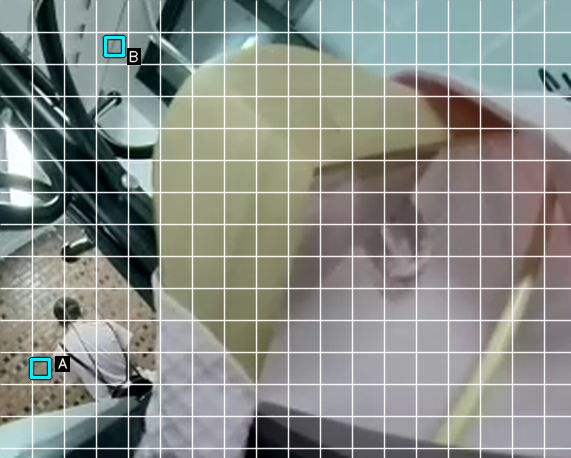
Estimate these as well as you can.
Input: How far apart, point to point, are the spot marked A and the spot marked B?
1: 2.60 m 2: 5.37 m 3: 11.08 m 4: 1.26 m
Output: 1
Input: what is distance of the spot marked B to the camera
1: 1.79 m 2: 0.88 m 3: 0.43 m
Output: 1
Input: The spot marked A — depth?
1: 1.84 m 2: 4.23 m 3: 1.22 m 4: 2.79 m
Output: 1
